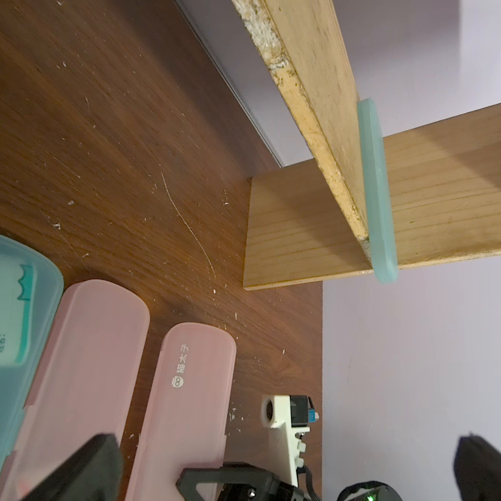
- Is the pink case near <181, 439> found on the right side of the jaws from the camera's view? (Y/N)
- N
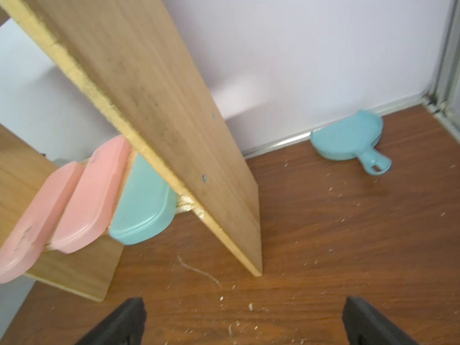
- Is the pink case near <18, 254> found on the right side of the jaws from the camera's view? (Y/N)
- N
